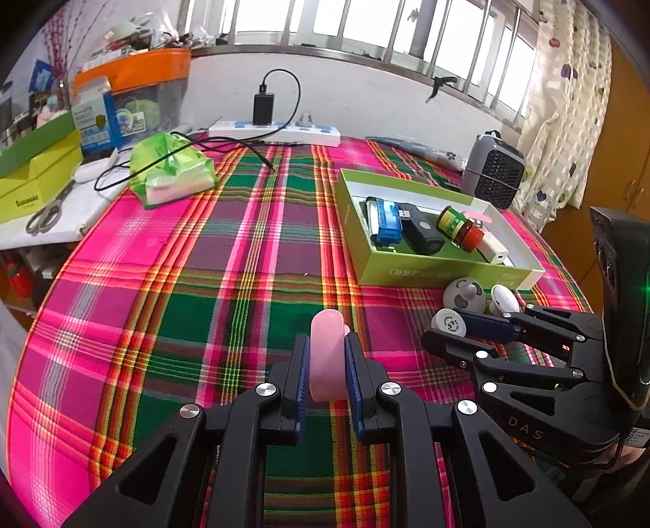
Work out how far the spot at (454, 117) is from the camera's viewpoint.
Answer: roughly 59cm
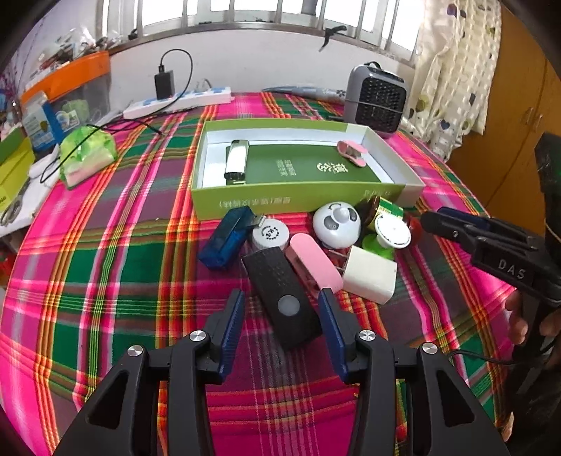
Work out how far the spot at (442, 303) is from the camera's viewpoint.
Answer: roughly 15cm
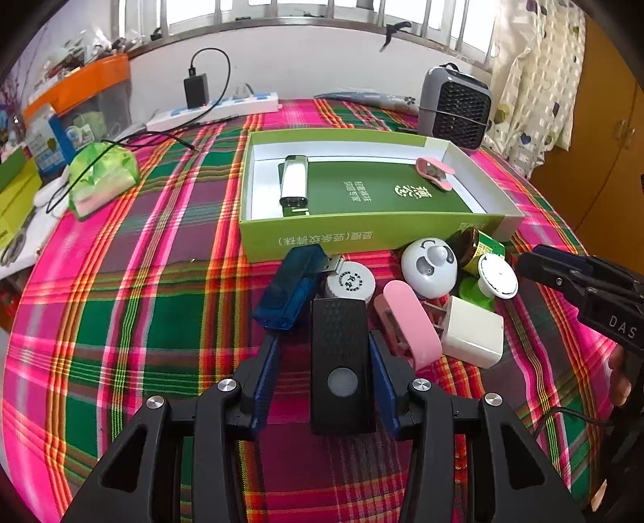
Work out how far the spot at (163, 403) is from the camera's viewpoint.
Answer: roughly 6cm
